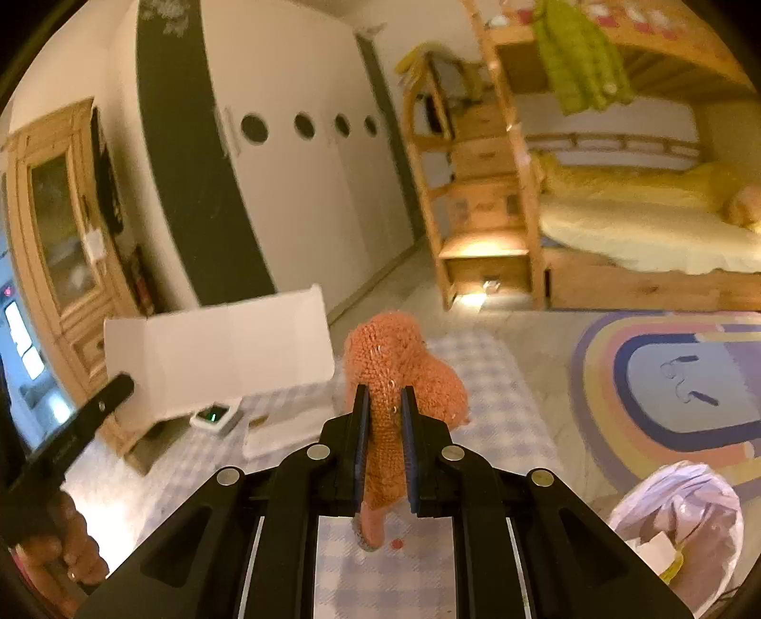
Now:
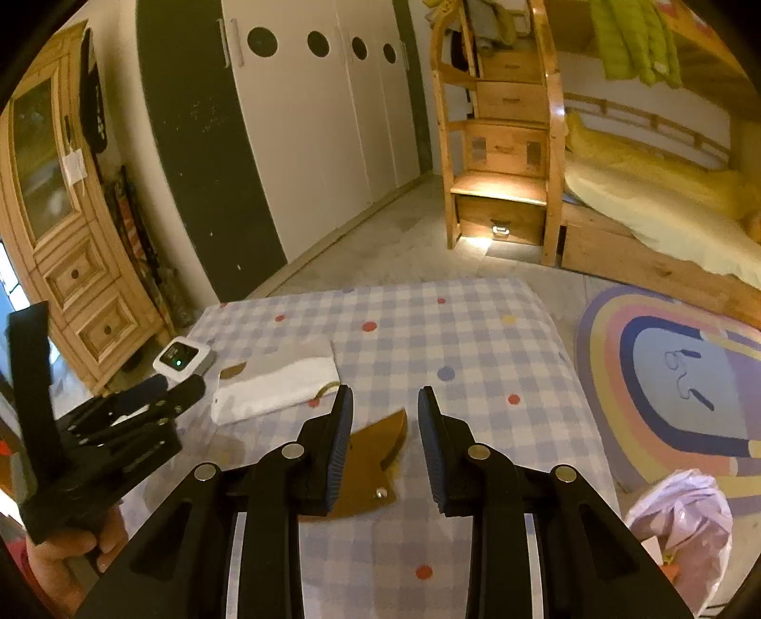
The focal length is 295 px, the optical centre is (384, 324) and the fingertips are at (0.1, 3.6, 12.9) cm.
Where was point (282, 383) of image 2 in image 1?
[297, 427]
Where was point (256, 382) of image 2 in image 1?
[276, 428]
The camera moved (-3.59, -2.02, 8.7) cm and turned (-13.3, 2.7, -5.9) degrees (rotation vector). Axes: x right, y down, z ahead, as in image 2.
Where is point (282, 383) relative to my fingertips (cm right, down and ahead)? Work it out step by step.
In image 1: (297, 427)
Lens distortion: too large to triangulate
Depth ≈ 24.9 cm
Right of the camera ≈ -9.1 cm
Down from the camera ≈ 5.3 cm
From the fingertips = (right, down, depth) - fingertips = (-9.1, 5.3, 24.9) - (0.1, 3.6, 12.9) = (-9.2, 1.7, 12.0) cm
Between the fingers? no
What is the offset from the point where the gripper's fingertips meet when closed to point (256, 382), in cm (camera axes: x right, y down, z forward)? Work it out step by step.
In image 1: (276, 428)
Lens distortion: too large to triangulate
Depth ≈ 25.4 cm
Right of the camera ≈ -12.0 cm
Down from the camera ≈ 5.4 cm
From the fingertips = (right, down, depth) - fingertips = (-12.0, 5.4, 25.4) - (0.1, 3.6, 12.9) = (-12.1, 1.8, 12.5) cm
Between the fingers? no
